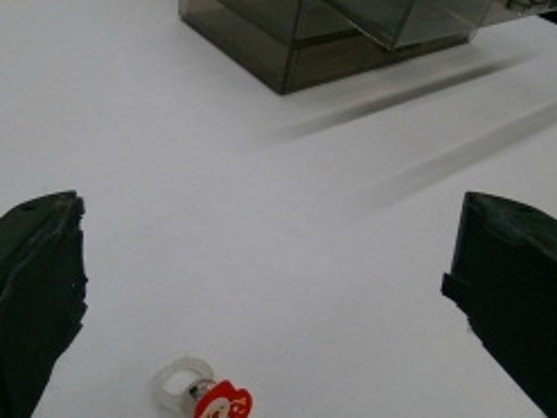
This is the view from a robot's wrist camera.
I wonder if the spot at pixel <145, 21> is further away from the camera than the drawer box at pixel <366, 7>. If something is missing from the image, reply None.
Yes
